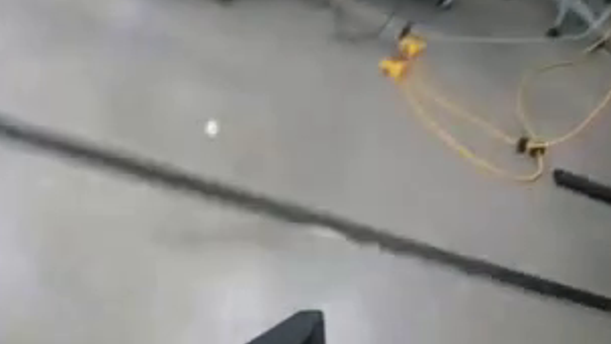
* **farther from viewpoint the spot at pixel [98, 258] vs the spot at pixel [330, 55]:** spot at pixel [330, 55]
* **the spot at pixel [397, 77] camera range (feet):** 9.0
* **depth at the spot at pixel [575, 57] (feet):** 11.8
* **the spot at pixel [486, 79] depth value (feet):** 9.8
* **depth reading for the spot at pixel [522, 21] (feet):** 12.1
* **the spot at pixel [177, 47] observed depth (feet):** 7.9
